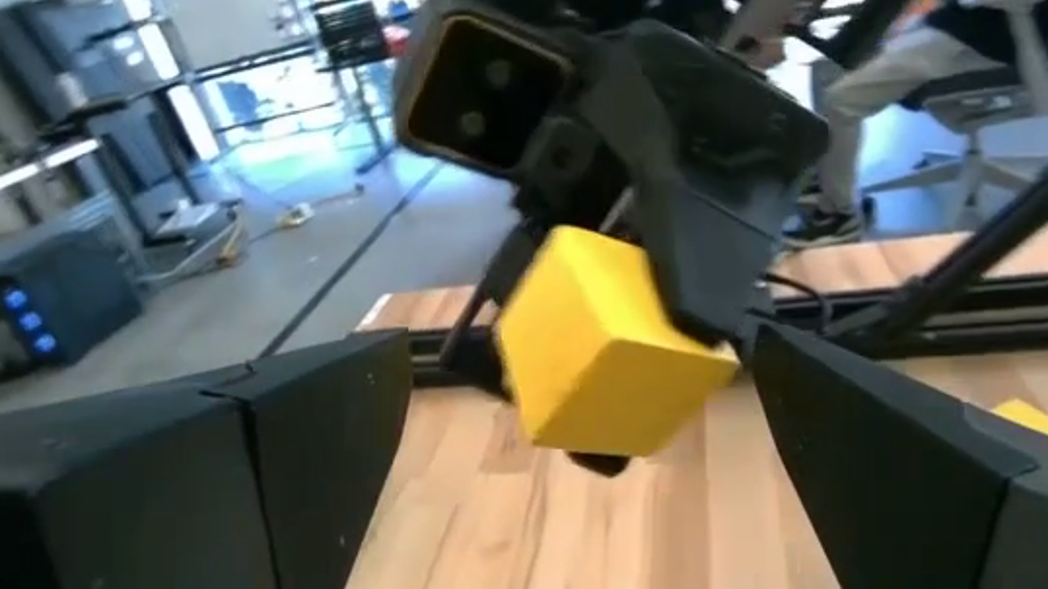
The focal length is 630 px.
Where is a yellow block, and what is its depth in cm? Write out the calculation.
Position in the image: (615, 376)
Edge pixels: (521, 417), (657, 294)
Size in the image = sqrt((657 - 521)^2 + (417 - 294)^2) = 183 px
Actual size: about 3.3 cm
Distance = focal length * actual size / size in the image = 630 * 3.3 / 183 = 11.4 cm
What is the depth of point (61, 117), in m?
3.552
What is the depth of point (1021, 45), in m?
1.677
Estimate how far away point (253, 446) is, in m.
0.062
